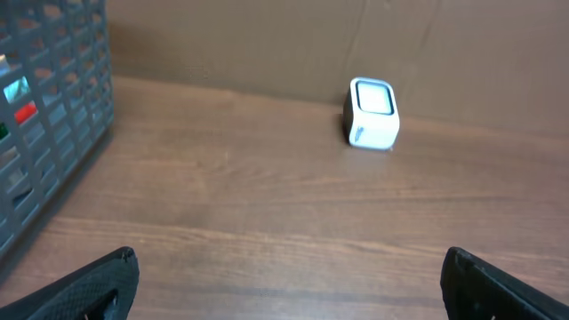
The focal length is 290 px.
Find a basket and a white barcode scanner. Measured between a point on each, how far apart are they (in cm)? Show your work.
Basket: at (56, 87), depth ≈ 28.9 cm
White barcode scanner: at (370, 107), depth ≈ 53.5 cm
Gap across the image ≈ 39.0 cm
Depth gap = 53.5 − 28.9 = 24.6 cm
Straight-line distance = √(gap across the image² + depth gap²) = √(39.0² + 24.6²) = 46.1 cm
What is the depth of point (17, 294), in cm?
26.9
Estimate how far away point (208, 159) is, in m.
0.46
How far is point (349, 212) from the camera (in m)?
0.42
